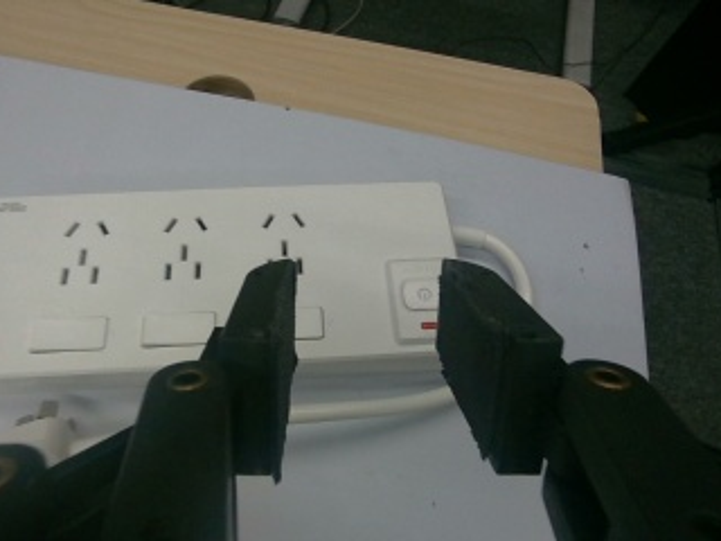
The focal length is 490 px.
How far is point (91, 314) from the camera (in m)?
0.202
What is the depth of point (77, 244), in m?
0.216
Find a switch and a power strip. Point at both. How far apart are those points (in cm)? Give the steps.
Switch: pixel (77, 332), depth ≈ 19.8 cm
Power strip: pixel (107, 273), depth ≈ 21.0 cm
Gap in the image plane ≈ 2.5 cm
Depth gap = 21.0 - 19.8 = 1.2 cm
Distance = sqrt(gap in the image plane^2 + depth gap^2) = sqrt(2.5^2 + 1.2^2) = 2.8 cm
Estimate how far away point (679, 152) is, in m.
1.134
